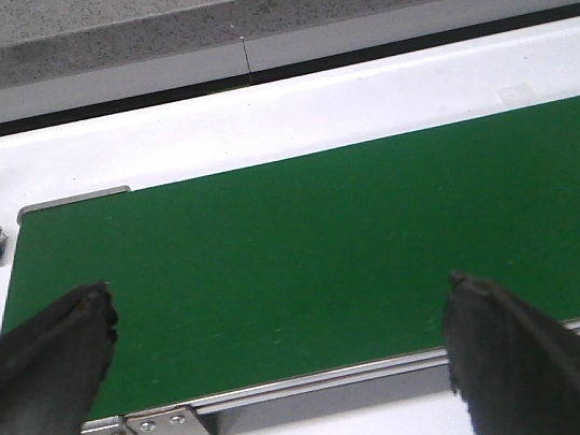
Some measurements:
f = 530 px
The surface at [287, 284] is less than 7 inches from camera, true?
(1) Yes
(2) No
(2)
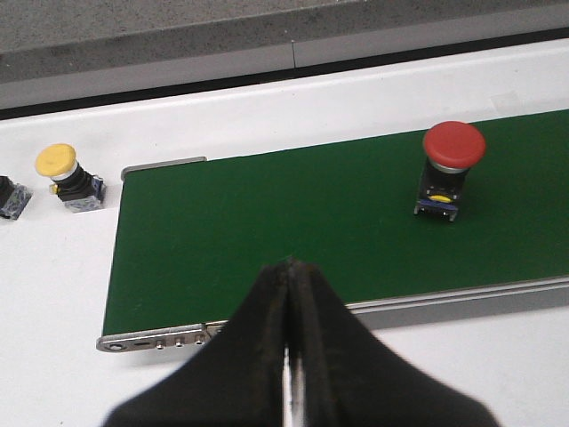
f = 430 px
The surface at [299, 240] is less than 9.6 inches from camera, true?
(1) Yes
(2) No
(2)
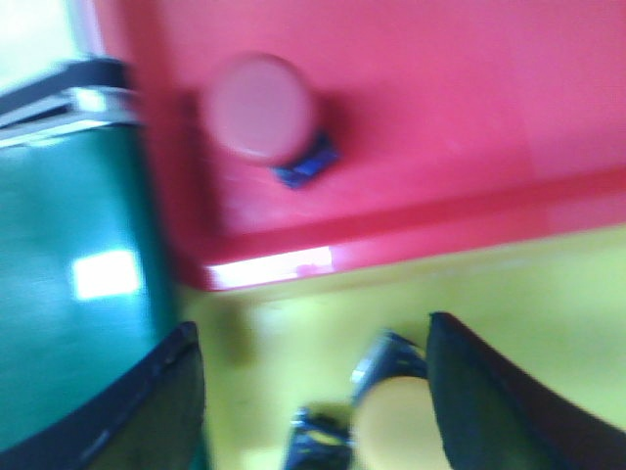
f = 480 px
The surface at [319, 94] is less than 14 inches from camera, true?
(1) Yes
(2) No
(1)
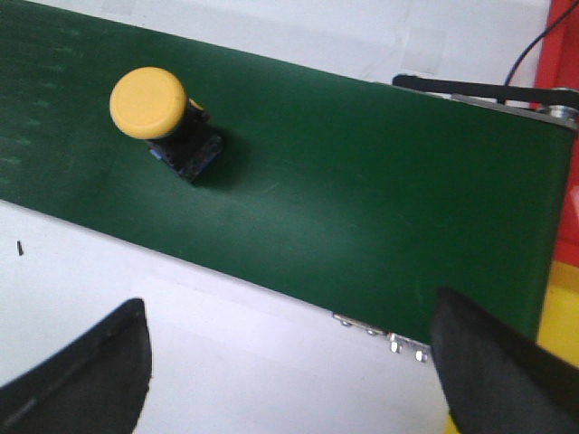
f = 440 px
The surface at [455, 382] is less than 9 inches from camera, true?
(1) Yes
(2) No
(1)
